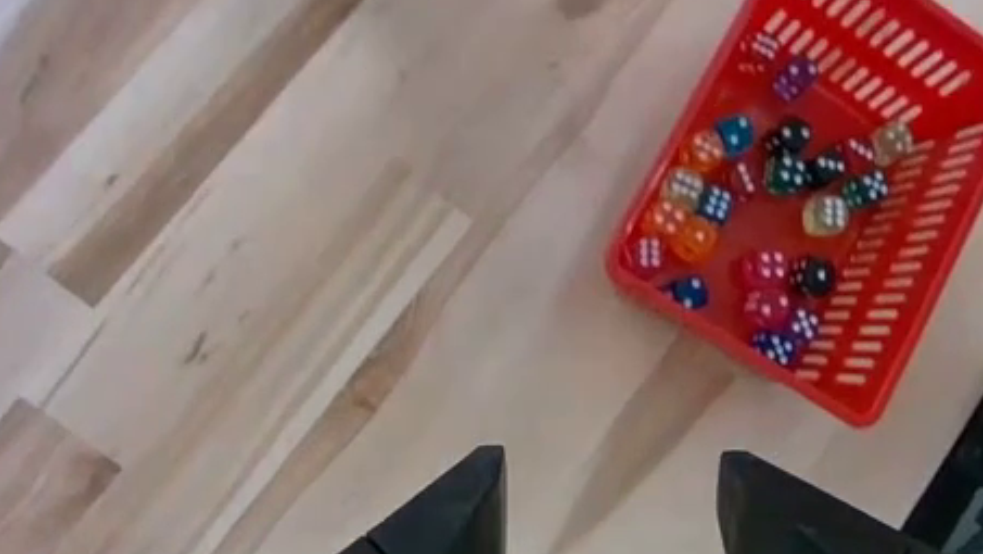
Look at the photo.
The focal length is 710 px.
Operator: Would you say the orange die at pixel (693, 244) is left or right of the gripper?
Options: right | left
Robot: right
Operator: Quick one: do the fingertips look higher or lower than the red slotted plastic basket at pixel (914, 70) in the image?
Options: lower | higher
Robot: lower
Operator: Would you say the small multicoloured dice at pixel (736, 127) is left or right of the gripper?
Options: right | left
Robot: right
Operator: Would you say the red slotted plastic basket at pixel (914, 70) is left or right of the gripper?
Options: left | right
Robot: right
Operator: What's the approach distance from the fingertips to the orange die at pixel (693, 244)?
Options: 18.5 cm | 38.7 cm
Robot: 18.5 cm
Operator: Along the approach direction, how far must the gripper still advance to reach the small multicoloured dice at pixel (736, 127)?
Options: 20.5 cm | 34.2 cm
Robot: 20.5 cm
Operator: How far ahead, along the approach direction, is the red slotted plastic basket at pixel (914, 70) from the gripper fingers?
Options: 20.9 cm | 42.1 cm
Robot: 20.9 cm
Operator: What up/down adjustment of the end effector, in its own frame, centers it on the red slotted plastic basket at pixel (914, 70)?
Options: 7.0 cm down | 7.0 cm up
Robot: 7.0 cm up
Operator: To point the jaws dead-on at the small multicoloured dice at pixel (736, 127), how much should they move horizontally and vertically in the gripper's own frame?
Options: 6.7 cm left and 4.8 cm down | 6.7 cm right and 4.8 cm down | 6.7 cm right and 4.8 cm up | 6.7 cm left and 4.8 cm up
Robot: 6.7 cm right and 4.8 cm up
